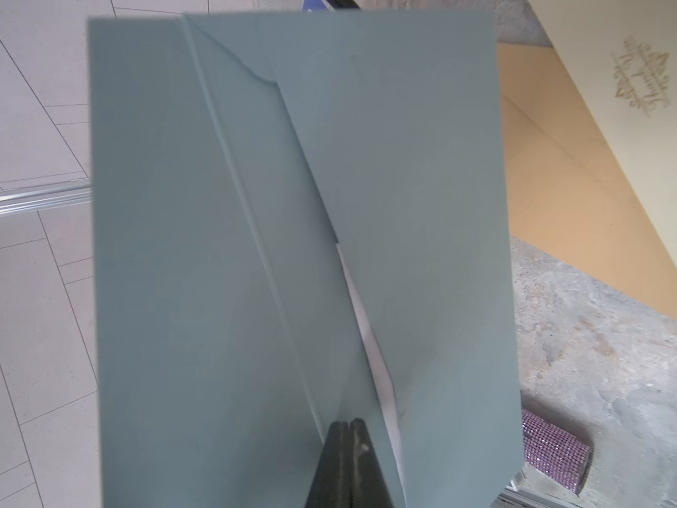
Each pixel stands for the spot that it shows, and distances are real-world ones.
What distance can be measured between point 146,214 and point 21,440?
0.764 metres

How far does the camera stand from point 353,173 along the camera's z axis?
0.300ft

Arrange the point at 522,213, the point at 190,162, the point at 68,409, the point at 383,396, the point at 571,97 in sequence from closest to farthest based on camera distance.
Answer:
the point at 190,162
the point at 383,396
the point at 571,97
the point at 522,213
the point at 68,409

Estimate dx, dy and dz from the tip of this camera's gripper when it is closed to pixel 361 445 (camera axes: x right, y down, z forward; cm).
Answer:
(0.4, -0.6, -1.6)

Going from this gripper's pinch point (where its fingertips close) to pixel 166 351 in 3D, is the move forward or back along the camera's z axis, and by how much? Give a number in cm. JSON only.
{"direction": "back", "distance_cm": 2.2}

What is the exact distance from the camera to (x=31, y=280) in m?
0.580

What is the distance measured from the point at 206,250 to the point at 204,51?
0.046m

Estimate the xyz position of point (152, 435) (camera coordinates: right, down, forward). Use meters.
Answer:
(-0.046, 0.042, 0.069)

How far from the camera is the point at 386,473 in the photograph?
0.323 feet

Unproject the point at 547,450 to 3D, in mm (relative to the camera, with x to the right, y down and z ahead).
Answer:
(169, 147, 217)

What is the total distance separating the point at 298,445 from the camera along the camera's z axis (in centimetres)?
8.5

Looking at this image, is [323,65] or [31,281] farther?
[31,281]

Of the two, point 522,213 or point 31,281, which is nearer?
point 522,213

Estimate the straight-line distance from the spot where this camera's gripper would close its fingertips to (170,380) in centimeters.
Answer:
5.6

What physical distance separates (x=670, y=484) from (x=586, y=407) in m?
0.056

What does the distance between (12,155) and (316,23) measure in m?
0.723

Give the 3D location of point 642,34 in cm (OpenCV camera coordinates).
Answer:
(15.2, -10.2, 14.4)

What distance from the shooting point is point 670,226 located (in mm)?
152

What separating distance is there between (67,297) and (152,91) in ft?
2.436

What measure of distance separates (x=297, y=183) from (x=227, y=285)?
3.3 cm

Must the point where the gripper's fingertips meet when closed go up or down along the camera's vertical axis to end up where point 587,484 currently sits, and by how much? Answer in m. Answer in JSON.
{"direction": "down", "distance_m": 0.129}

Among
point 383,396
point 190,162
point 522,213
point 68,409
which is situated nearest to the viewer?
point 190,162

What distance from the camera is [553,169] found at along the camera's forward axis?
7.54 inches

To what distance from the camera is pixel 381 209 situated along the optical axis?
97 millimetres

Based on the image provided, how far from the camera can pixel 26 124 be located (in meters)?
0.485

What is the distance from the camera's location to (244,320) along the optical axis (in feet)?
0.255

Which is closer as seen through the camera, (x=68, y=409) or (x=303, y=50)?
(x=303, y=50)
